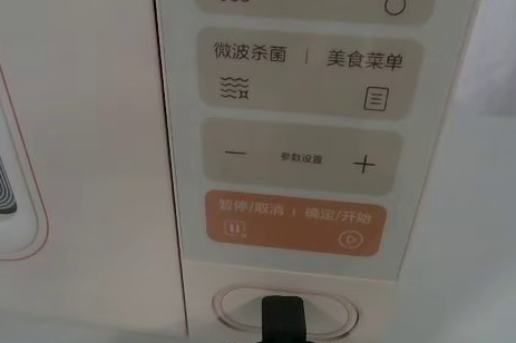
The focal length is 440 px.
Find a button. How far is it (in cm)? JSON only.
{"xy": [317, 158], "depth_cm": 13.0}
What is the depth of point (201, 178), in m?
0.139
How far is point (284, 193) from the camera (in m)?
0.138
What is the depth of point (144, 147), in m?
0.136
